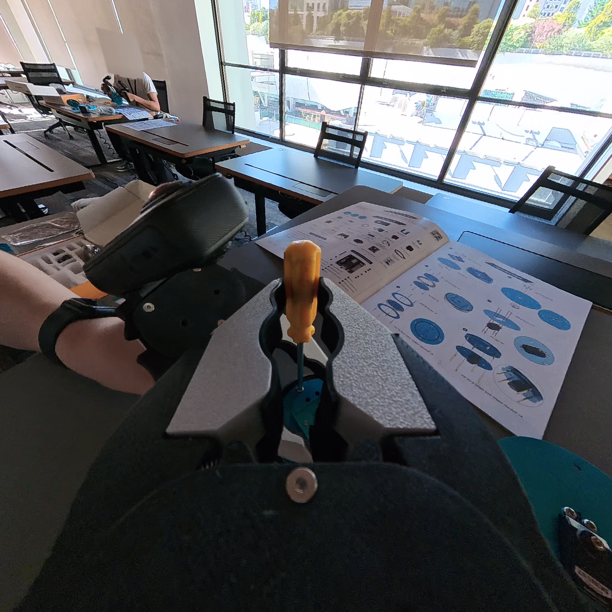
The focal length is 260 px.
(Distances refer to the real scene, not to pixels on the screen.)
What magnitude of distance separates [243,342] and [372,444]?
0.05 metres

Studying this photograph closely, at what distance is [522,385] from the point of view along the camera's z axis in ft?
0.86

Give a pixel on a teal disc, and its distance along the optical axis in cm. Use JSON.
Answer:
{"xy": [562, 480], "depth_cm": 17.6}

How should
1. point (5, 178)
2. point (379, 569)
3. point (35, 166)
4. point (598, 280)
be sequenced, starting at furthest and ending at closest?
point (35, 166) > point (5, 178) > point (598, 280) > point (379, 569)

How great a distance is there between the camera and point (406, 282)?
0.37 metres

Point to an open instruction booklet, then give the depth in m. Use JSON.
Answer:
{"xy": [463, 315], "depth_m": 0.330}

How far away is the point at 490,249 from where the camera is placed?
1.487 feet

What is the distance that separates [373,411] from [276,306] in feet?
0.20

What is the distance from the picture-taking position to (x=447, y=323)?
1.041ft

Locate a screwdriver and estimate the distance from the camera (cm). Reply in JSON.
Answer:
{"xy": [302, 298], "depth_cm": 13.3}

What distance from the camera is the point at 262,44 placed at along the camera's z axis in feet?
11.40

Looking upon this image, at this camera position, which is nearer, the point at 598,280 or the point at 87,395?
the point at 87,395

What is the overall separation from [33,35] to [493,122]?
7717 mm

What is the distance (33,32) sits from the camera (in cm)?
460.8

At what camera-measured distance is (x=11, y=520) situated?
0.545ft

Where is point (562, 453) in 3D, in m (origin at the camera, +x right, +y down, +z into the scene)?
(0.188, 0.108, 0.188)

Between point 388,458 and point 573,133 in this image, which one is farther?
point 573,133

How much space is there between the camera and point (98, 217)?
1.11m

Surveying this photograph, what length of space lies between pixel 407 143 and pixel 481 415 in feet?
12.06

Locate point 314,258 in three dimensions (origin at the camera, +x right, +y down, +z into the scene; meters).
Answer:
(0.004, -0.022, 0.122)

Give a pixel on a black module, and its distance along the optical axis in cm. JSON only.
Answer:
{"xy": [586, 546], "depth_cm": 14.4}
